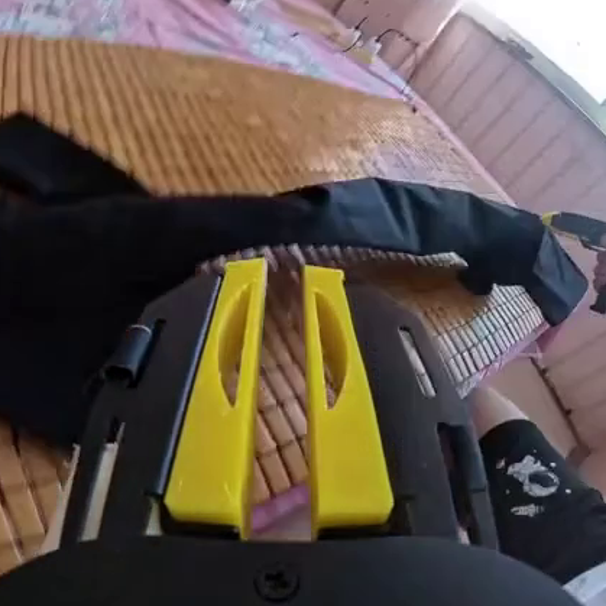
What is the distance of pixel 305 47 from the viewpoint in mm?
1168

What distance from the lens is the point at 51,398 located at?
315mm

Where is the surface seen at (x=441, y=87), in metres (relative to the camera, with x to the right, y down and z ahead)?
(0.690, -1.038, 1.749)

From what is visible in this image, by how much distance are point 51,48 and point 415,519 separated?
864mm

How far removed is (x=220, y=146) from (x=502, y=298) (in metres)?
0.667

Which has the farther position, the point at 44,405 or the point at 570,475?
the point at 570,475

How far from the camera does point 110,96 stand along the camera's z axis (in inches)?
23.02

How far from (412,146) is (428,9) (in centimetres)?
108.7

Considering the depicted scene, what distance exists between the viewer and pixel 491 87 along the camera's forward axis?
5.315ft

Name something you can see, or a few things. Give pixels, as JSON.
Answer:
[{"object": "black long pants", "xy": [71, 263]}]

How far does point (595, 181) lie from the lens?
1.464m

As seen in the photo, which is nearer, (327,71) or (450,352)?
(450,352)

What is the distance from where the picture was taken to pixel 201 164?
0.609m

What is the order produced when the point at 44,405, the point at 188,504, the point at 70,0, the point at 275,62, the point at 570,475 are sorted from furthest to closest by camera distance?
the point at 275,62 → the point at 70,0 → the point at 570,475 → the point at 44,405 → the point at 188,504

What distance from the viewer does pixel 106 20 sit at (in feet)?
2.357

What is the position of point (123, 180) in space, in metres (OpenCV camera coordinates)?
(-0.226, -0.151, 0.467)

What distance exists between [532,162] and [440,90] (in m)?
0.572

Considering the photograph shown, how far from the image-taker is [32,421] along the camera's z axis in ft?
0.988
